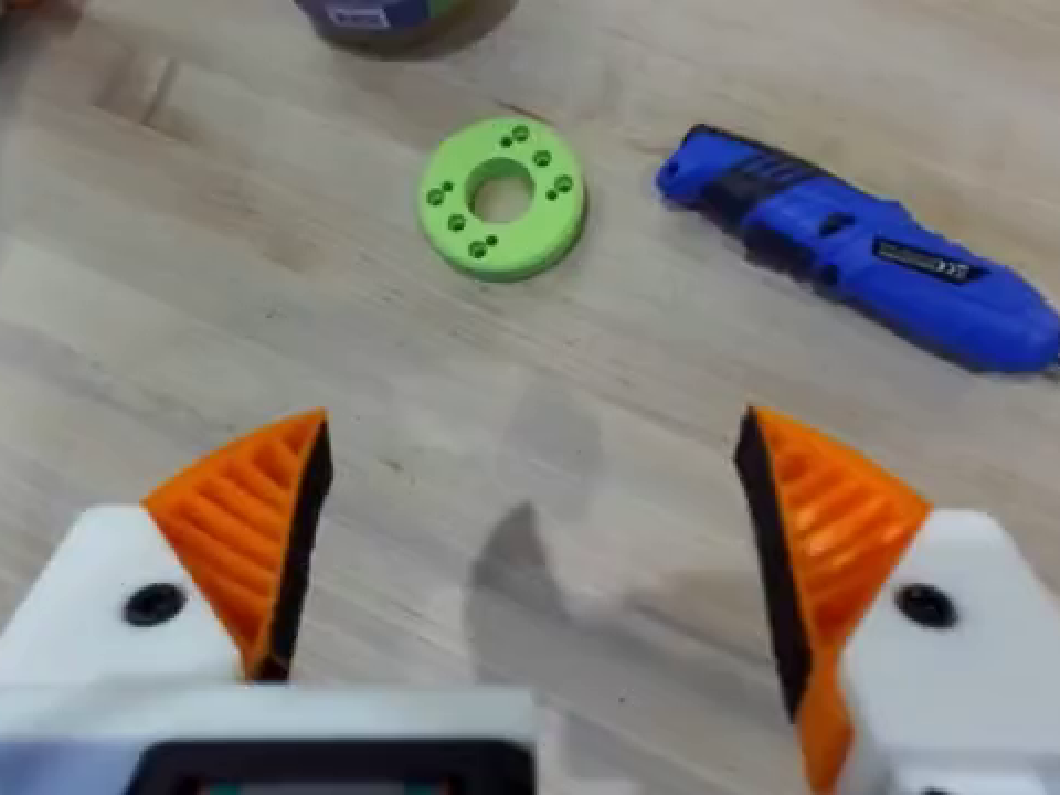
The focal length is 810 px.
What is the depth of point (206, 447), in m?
0.438
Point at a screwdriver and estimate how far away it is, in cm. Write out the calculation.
Position in the image: (835, 235)
Edge pixels: (862, 310), (910, 215)
Span in pixels = √((910 − 862)² + (310 − 215)²) = 106 px
True span ≈ 4.9 cm
Distance from the camera = focal length × true span / span in pixels = 810 × 4.9 / 106 = 37.4 cm
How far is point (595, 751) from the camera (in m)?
0.387
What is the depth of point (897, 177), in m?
0.430
